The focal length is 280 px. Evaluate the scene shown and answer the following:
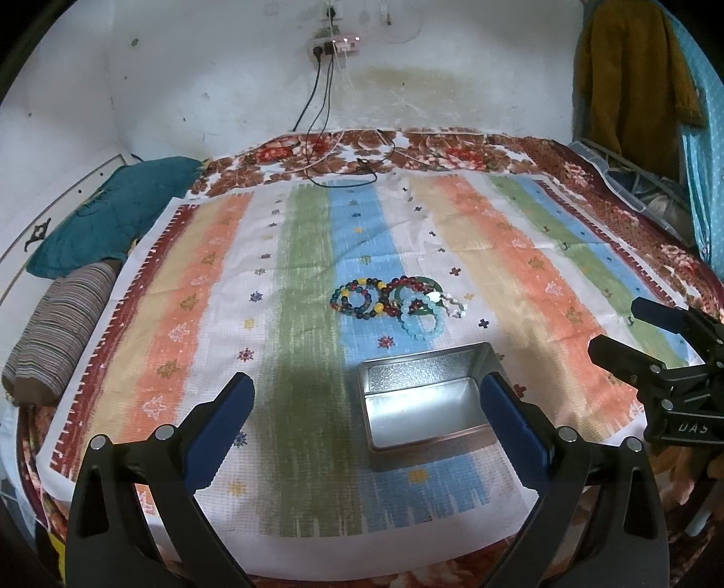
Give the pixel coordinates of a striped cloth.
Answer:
[317, 281]

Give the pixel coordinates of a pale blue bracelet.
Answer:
(423,324)

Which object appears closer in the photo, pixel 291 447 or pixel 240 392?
pixel 240 392

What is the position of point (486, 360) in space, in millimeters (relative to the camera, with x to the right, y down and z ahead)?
(128, 66, 275)

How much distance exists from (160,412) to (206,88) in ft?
3.616

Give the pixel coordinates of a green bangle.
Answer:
(432, 282)

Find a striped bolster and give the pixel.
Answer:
(59, 335)

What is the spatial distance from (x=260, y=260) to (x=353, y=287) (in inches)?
7.79

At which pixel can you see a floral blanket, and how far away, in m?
(453, 149), 0.883 m

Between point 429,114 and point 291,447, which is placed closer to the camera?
point 291,447

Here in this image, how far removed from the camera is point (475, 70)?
30.48 inches

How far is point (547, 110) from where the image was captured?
0.873 m

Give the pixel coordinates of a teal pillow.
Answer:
[104,217]

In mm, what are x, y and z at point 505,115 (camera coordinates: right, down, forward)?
(607, -804, 914)

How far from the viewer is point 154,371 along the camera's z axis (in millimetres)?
311

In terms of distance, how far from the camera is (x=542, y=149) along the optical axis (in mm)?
905

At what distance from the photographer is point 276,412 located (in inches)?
11.13

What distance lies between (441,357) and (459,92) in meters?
1.100

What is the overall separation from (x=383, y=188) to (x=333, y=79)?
1.783ft

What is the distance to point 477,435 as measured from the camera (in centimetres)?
21.6

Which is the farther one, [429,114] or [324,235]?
[429,114]

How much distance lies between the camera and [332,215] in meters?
0.606

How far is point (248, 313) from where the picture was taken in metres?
0.399
